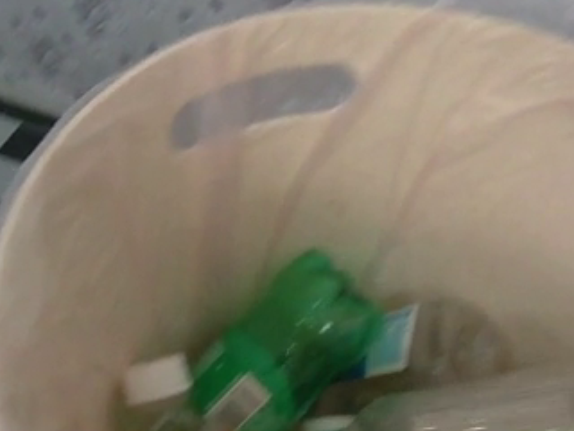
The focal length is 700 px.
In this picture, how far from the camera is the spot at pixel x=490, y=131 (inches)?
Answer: 12.4 in.
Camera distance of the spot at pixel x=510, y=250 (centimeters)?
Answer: 35.0 cm.
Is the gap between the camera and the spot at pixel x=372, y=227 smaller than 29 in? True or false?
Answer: True.
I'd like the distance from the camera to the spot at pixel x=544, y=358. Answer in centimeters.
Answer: 36.3 cm.
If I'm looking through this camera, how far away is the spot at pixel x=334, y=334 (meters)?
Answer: 0.364 m.
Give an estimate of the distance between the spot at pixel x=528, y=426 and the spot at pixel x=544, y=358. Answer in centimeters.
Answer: 7.2 cm.
